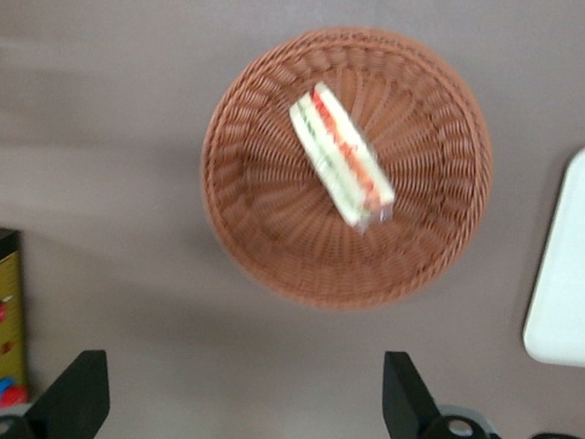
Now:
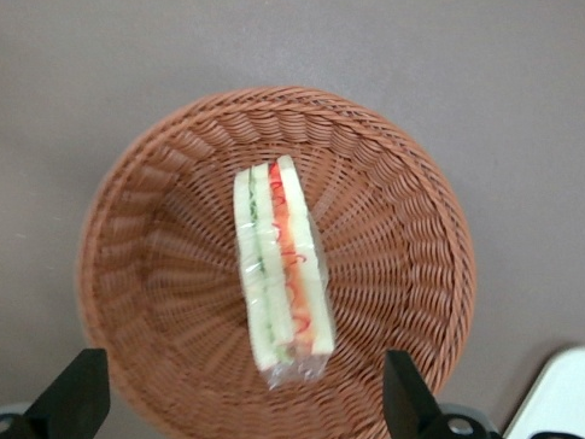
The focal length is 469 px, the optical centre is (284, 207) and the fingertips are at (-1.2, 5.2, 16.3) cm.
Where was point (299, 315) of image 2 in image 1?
[365, 183]
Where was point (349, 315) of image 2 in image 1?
[403, 181]
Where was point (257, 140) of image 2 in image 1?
[295, 79]
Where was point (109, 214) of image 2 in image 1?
[214, 167]
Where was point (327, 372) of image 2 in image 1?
[400, 226]
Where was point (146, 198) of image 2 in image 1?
[233, 149]
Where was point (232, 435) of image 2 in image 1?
[349, 292]
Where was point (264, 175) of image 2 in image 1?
[309, 102]
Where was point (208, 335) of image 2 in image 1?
[307, 231]
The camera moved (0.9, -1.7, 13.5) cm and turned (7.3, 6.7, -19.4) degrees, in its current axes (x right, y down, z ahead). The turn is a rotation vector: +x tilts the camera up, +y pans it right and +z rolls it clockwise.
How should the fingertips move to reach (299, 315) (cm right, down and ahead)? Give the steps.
Same point in image 1: (365, 183)
Lens distortion: small
With the camera's turn undone = (365, 183) rotated by (-7.3, -6.7, 19.4) degrees = (304, 261)
Shift in y = 261 - 315 = -54 px
Pixels from centre = 261 - 207 = 54 px
Depth = (focal length · move down - pixels from centre · move ahead) / shift = (469 · (-1.7) - 54 · 13.5) / (-54) = (-797.3 - 729) / (-54) = -1526.3 / (-54) = 28.3 cm
Right of the camera = (x - centre x) · depth / focal length = (299 - 284) · 28.3 / 469 = 0.9 cm
Down from the camera = (y - centre y) · depth / focal length = (315 - 207) · 28.3 / 469 = 6.5 cm
From the fingertips = (right, down, depth) - fingertips = (0.9, 6.5, 28.3) - (-1.2, 5.2, 16.3) = (2.1, 1.3, 12.0) cm
Between the fingers? no
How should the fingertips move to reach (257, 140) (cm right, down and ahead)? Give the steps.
Same point in image 1: (295, 79)
Lens distortion: small, but there's too little parallax to triangulate reliably
Estimated depth ≈ 37.0 cm
Right of the camera = (x - centre x) · depth / focal length = (257 - 284) · 37.0 / 469 = -2.1 cm
Down from the camera = (y - centre y) · depth / focal length = (140 - 207) · 37.0 / 469 = -5.3 cm
From the fingertips = (right, down, depth) - fingertips = (-2.1, -5.3, 37.0) - (-1.2, 5.2, 16.3) = (-0.9, -10.5, 20.7) cm
Between the fingers? no
